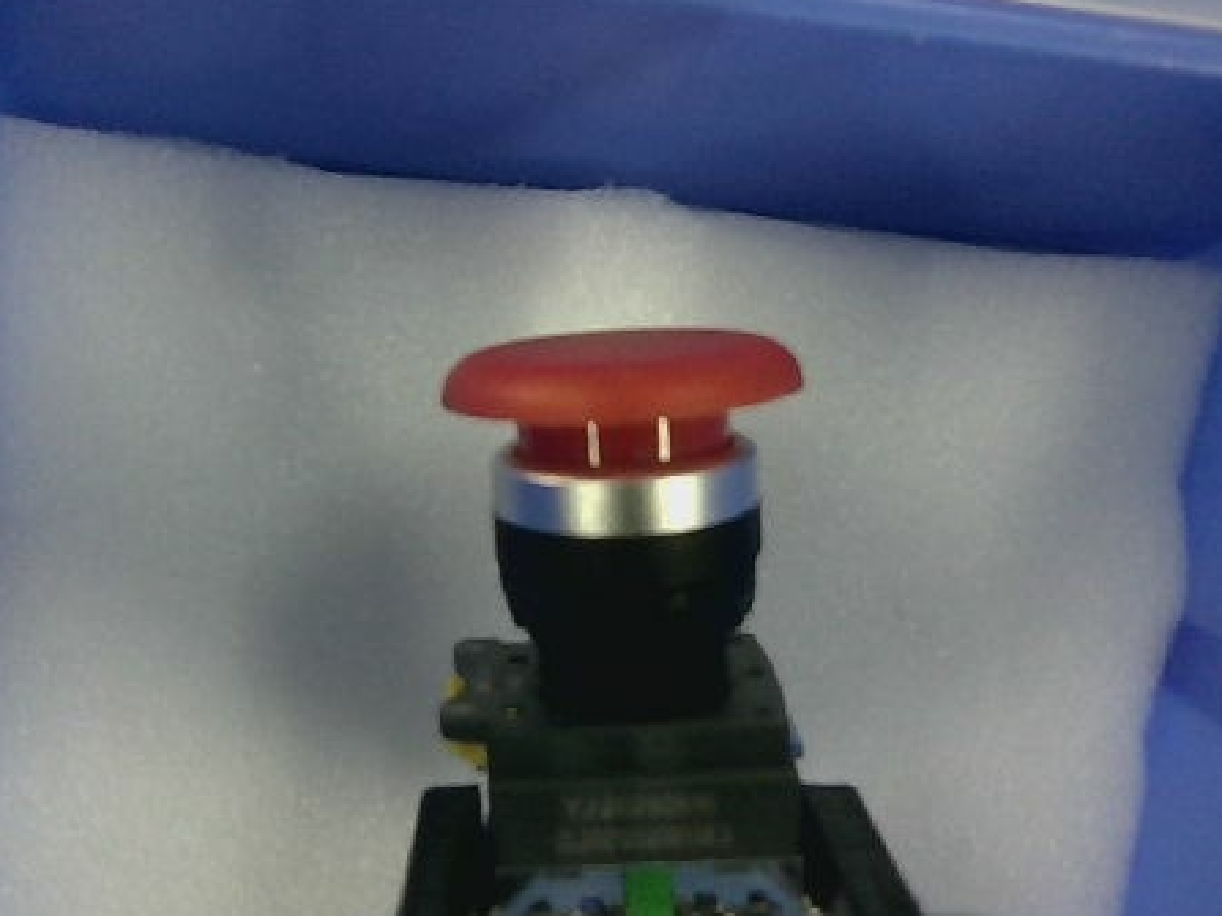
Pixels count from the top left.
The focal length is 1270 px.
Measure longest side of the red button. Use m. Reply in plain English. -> Roughly 0.035 m.
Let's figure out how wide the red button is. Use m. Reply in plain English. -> It's about 0.015 m across.
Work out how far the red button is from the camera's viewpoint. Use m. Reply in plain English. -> 0.129 m.
